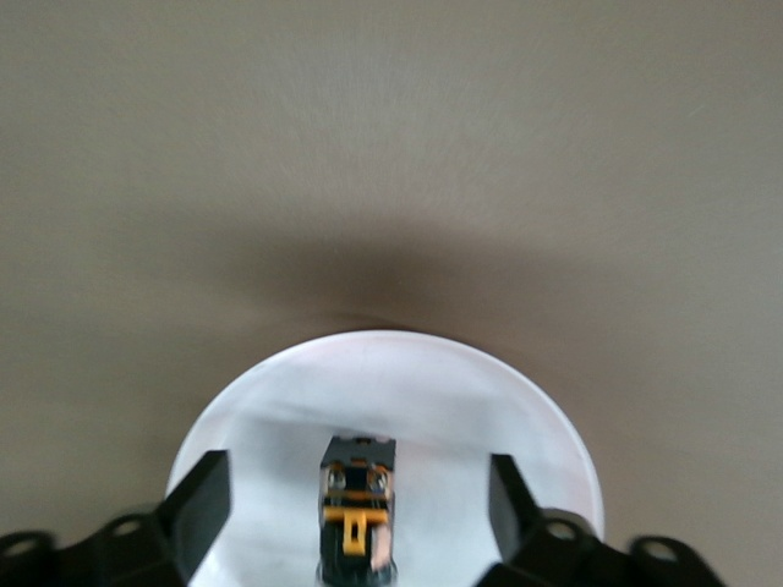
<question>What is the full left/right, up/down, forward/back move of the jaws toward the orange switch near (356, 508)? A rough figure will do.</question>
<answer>0 centimeters left, 2 centimeters down, 1 centimeter forward</answer>
